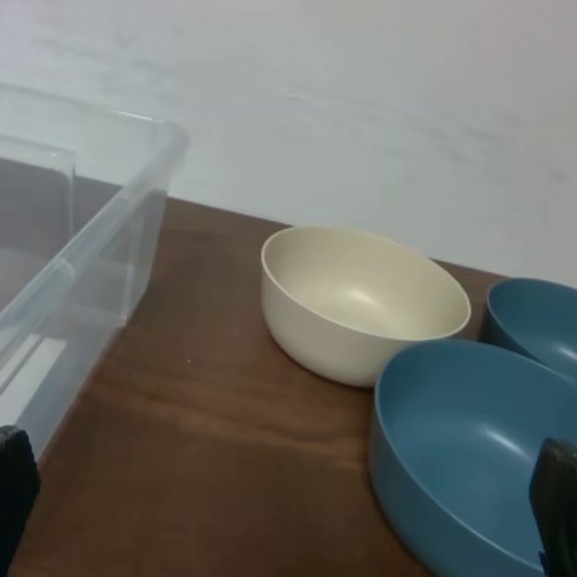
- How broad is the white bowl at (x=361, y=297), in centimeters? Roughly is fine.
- 16 cm.
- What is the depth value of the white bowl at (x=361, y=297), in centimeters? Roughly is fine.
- 49 cm.
